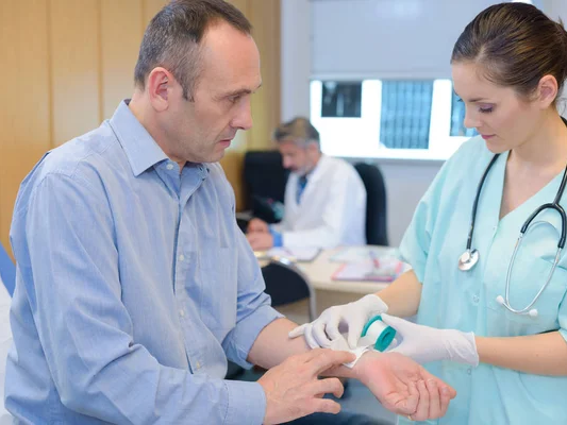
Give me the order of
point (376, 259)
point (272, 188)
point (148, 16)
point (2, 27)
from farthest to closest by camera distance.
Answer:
point (272, 188) > point (148, 16) > point (376, 259) > point (2, 27)

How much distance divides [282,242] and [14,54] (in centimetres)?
154

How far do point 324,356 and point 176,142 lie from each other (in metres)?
0.55

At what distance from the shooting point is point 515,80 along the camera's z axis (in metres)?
1.35

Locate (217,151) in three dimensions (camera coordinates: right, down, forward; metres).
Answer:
(-0.14, -0.13, 1.32)

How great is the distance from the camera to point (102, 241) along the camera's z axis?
3.71ft

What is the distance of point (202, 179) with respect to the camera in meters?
1.40

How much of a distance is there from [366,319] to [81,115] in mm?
1901

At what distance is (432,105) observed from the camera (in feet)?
15.9

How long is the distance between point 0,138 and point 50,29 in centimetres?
53

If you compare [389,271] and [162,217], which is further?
[389,271]

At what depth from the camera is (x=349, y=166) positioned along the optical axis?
3681mm

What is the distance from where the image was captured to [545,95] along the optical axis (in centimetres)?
137

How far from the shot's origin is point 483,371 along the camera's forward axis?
1.42 meters

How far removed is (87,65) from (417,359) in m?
2.15

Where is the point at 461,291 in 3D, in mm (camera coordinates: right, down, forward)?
(410, 183, 1466)

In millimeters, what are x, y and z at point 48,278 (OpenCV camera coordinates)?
(-403, 114, 1099)

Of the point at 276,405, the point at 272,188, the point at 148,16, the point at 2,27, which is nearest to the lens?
the point at 276,405

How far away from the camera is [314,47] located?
201 inches

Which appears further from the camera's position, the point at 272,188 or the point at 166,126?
the point at 272,188

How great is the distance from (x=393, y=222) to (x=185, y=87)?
396cm

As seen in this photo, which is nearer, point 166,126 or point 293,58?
point 166,126

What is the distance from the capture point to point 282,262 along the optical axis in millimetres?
2807
